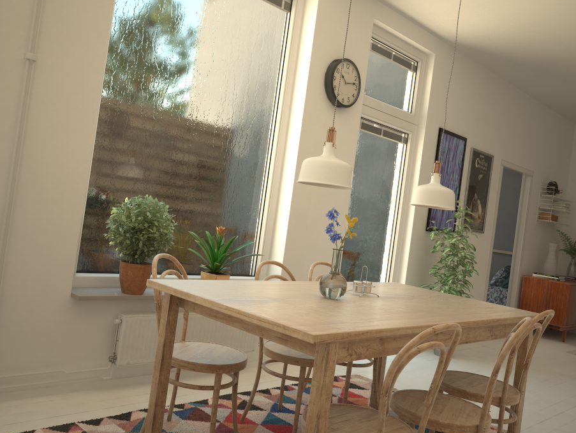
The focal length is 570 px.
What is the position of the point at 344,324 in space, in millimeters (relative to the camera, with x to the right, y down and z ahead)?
(185, 352, 1854)

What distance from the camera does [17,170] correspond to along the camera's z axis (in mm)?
2667

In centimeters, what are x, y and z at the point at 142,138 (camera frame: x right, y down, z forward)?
(-87, -47, 335)

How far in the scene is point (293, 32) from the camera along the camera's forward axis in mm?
4108

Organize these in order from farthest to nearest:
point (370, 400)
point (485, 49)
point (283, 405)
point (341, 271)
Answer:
point (485, 49)
point (341, 271)
point (370, 400)
point (283, 405)

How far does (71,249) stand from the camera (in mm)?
2924

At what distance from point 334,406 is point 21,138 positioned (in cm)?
188

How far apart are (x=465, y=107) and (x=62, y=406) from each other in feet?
15.2

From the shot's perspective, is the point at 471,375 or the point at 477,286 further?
the point at 477,286

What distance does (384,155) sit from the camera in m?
5.03

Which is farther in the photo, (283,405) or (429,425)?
(283,405)

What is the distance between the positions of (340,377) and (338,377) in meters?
0.02

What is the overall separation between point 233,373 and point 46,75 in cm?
170

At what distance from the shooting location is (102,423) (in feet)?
8.69

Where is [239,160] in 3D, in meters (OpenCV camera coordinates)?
(-0.34, -0.39, 3.91)

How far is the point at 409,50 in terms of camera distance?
16.7 feet

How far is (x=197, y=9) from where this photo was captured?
353 cm

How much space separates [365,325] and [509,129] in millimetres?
5362

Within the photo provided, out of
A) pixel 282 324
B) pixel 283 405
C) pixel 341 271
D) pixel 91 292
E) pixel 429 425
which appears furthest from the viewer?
pixel 341 271

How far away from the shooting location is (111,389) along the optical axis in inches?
124

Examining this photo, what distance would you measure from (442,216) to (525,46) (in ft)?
5.69

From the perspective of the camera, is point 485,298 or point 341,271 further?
point 485,298

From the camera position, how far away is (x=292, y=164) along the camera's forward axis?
4.09m
